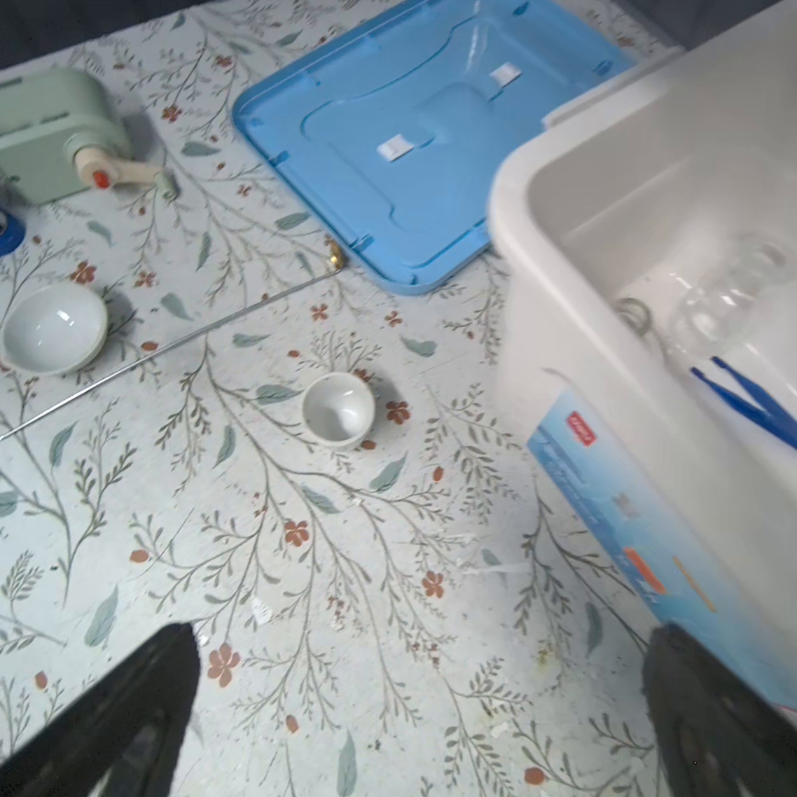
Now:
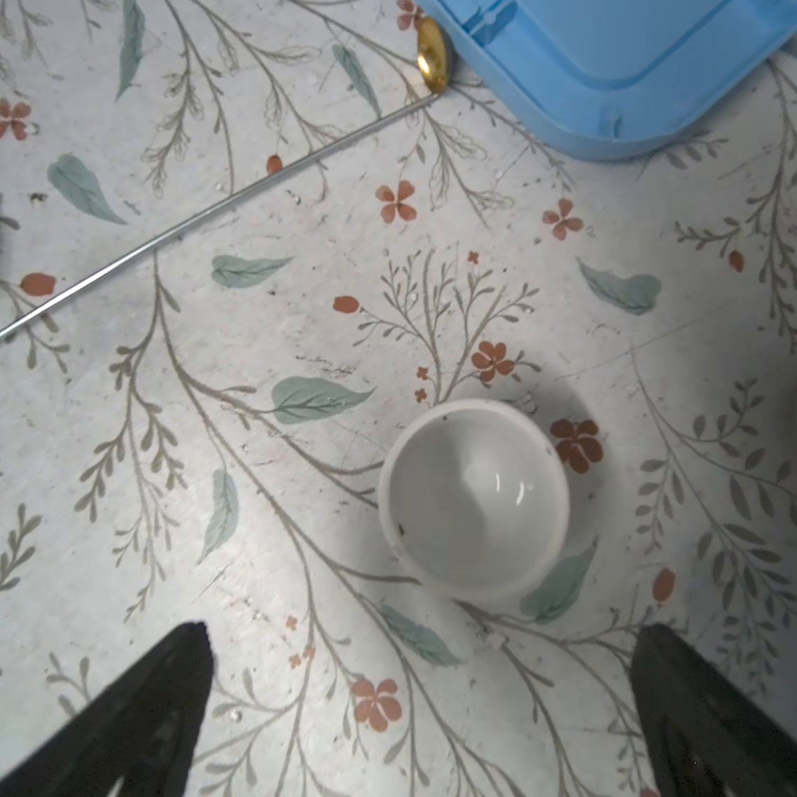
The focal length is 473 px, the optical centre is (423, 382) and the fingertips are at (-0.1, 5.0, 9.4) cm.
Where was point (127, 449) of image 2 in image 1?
[183, 417]
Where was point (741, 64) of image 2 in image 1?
[468, 257]
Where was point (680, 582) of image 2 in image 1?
[446, 472]
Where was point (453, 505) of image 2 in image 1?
[336, 433]
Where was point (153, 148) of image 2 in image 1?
[210, 290]
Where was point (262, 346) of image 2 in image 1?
[252, 371]
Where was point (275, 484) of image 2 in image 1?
[254, 431]
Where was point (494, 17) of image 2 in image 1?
[363, 241]
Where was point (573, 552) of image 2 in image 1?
[395, 459]
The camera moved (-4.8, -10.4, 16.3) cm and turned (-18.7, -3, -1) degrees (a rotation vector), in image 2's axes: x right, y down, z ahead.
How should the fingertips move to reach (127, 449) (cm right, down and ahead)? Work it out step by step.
Same point in image 1: (183, 417)
Lens distortion: small
Corrected for the turn = (183, 417) rotated by (18.7, 3, 1) degrees = (207, 257)
Parallax in y = 257 - 449 = -192 px
Pixels from centre = 257 - 382 = -125 px
Depth = (focal length * move down - pixels from centre * move ahead) / parallax = (473 * (-10.4) - (-125) * 16.3) / (-192) = (-4919.2 - (-2037.5)) / (-192) = -2881.7 / (-192) = 15.0 cm
Right of the camera = (x - centre x) * depth / focal length = (127 - 423) * 15.0 / 473 = -9.4 cm
Down from the camera = (y - centre y) * depth / focal length = (449 - 382) * 15.0 / 473 = 2.1 cm
Offset = (right, down, depth) - fingertips = (-9.4, 2.1, 15.0) - (-0.1, 5.0, 9.4) = (-9.3, -2.9, 5.6) cm
Would closing now pinch that exact spot? no
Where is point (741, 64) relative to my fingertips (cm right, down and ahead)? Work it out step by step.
Same point in image 1: (468, 257)
Lens distortion: small
Corrected for the turn = (468, 257) rotated by (18.7, 3, 1) degrees = (507, 68)
Parallax in x = 507 - 741 = -234 px
Pixels from centre = 507 - 423 = 84 px
Depth = (focal length * move right - pixels from centre * move ahead) / parallax = (473 * (-4.8) - 84 * 16.3) / (-234) = (-2270.4 - 1369.2) / (-234) = -3639.6 / (-234) = 15.6 cm
Right of the camera: about 10.6 cm
Down from the camera: about -9.9 cm
Offset = (right, down, depth) - fingertips = (10.6, -9.9, 15.6) - (-0.1, 5.0, 9.4) = (10.7, -14.9, 6.2) cm
Would closing now pinch that exact spot? no
